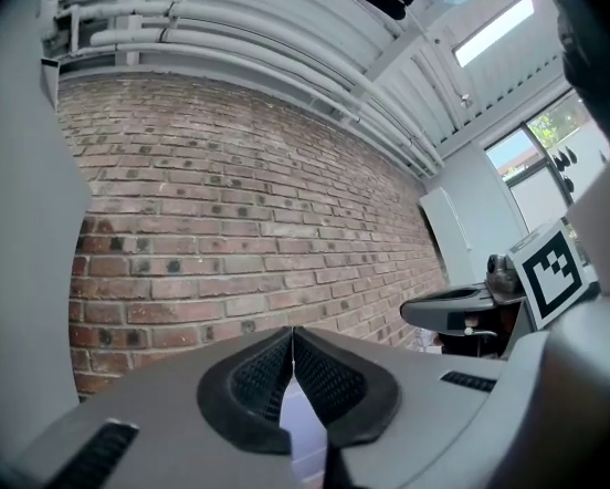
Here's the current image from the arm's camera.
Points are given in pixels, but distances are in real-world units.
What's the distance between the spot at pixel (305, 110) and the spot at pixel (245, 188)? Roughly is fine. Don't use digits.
One hundred five centimetres.
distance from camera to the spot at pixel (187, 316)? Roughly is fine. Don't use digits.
Thirty-three centimetres.
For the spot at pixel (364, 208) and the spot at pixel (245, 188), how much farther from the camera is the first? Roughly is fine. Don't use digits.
Thirty-nine centimetres.
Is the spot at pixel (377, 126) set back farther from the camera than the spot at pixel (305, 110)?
Yes.
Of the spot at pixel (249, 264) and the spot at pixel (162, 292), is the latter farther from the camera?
No.
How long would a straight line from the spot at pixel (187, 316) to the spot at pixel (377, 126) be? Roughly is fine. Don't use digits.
One hundred ninety-six centimetres.
